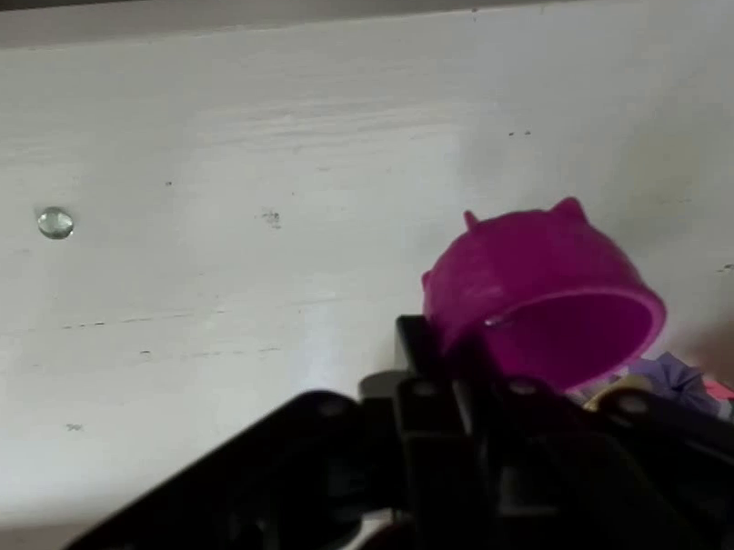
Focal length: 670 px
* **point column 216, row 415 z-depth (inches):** 19.5
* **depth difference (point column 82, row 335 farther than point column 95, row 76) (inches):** 4.0
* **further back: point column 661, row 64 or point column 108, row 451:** point column 108, row 451
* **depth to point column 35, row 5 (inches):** 25.0
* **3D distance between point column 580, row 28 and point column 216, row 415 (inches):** 13.9
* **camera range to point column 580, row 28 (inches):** 13.8
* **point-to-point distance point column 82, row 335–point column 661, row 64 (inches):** 15.0
